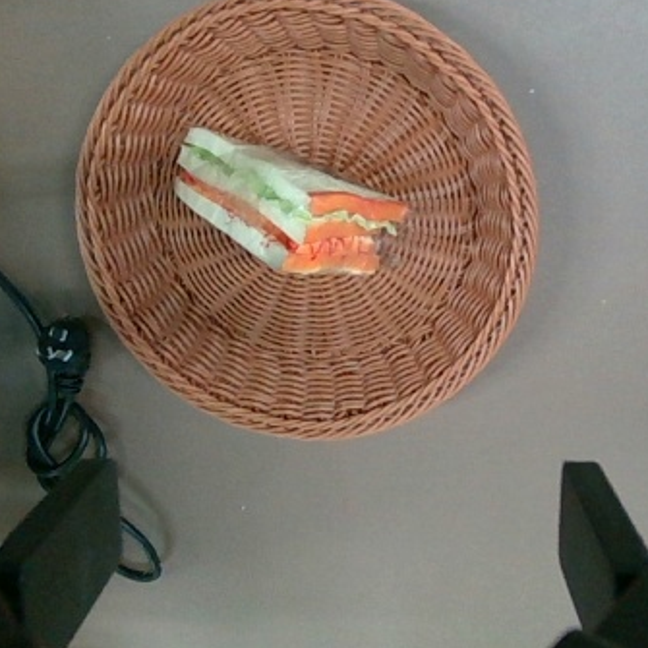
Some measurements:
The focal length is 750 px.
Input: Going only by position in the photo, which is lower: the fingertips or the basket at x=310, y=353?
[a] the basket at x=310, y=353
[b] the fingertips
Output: b
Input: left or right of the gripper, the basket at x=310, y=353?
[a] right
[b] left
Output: b
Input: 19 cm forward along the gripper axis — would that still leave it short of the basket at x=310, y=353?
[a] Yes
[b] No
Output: a
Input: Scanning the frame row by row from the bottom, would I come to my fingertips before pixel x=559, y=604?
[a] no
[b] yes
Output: a
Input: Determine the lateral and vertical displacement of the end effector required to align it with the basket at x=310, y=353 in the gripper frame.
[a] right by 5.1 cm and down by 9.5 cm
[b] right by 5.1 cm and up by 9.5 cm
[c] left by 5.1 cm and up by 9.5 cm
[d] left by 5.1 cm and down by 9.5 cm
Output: d
